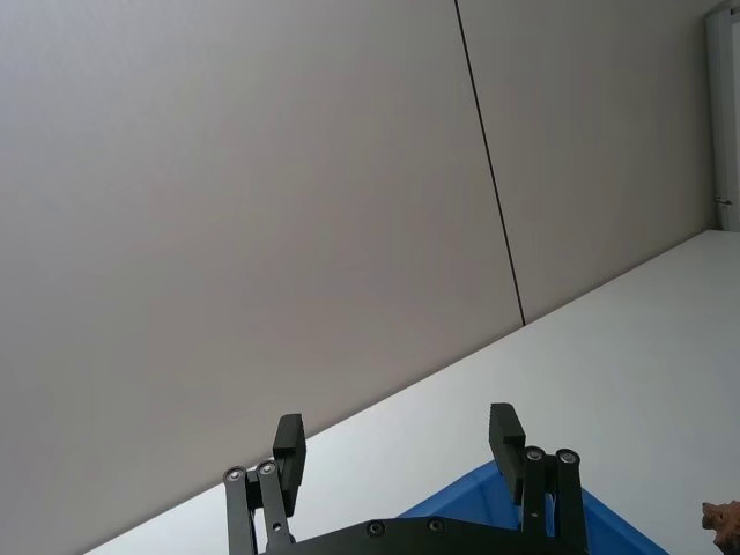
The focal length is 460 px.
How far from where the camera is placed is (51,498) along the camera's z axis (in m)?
0.475

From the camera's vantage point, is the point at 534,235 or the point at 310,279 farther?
the point at 534,235

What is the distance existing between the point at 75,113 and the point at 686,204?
0.896 meters

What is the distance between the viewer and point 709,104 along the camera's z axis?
0.752m

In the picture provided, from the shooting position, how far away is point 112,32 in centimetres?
43.1

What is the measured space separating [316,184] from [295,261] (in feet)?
0.307

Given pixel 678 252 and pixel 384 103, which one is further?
pixel 678 252

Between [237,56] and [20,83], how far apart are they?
7.81 inches

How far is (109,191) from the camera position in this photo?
451 mm

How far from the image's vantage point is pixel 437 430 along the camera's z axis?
0.520 meters

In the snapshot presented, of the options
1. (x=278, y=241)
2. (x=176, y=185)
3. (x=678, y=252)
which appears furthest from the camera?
(x=678, y=252)

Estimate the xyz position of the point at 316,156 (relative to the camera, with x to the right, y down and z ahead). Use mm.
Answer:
(-64, -131, 526)

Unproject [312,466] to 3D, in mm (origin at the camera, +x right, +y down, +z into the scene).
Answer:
(-68, 225, 521)

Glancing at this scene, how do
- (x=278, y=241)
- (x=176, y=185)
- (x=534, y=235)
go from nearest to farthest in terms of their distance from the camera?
(x=176, y=185)
(x=278, y=241)
(x=534, y=235)

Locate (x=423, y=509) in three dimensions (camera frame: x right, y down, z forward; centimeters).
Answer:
(3.8, 17.6, 33.3)

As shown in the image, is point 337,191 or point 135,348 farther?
point 337,191

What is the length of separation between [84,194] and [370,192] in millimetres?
303

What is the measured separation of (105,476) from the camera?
1.618ft

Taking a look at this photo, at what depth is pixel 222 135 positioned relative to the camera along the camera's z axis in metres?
0.484

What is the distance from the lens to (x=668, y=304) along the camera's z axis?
24.43 inches

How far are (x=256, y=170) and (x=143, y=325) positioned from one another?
205 mm

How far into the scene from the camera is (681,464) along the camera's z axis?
39.0 cm

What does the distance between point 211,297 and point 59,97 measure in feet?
0.782
